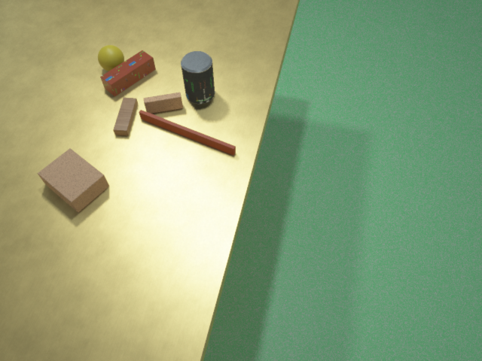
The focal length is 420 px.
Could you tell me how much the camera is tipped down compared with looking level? 57°.
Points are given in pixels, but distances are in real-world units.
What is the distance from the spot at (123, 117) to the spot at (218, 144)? 10 inches.
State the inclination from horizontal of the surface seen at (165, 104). 90°.
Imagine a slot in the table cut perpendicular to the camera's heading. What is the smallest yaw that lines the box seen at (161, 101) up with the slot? 12°.
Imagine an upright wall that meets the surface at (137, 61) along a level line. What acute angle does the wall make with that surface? 89°.
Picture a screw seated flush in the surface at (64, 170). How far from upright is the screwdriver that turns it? 0°.
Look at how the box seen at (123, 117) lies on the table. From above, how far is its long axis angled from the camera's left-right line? 86°.
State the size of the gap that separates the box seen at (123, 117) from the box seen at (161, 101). 1 inch.
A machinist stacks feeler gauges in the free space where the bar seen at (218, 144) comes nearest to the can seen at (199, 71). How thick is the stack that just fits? 4 inches.
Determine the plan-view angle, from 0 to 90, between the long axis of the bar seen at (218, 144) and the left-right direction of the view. 26°.
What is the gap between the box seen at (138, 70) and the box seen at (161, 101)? 4 inches.
